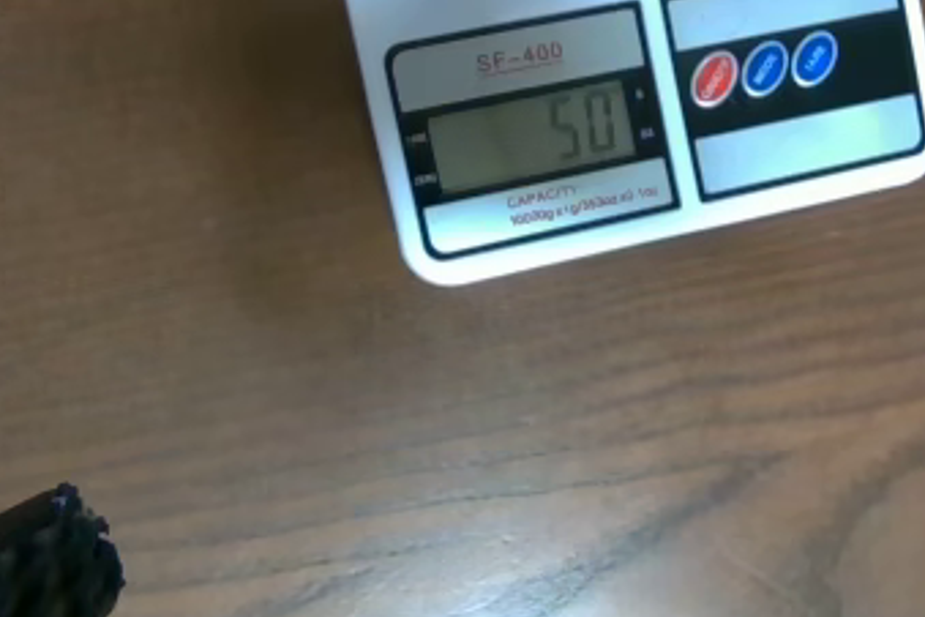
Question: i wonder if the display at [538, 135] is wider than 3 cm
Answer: nope

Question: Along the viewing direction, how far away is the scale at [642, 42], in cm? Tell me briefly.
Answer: The z-distance from the camera to the scale at [642, 42] is 23.0 cm.

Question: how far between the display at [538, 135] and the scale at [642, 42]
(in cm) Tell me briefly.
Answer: The distance separating the display at [538, 135] and the scale at [642, 42] is roughly 3.6 cm.

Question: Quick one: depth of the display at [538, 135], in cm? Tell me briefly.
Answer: In this image, the depth of the display at [538, 135] is roughly 22.6 cm.

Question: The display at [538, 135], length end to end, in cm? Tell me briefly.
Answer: The span of the display at [538, 135] along its longest direction is 5.0 cm.

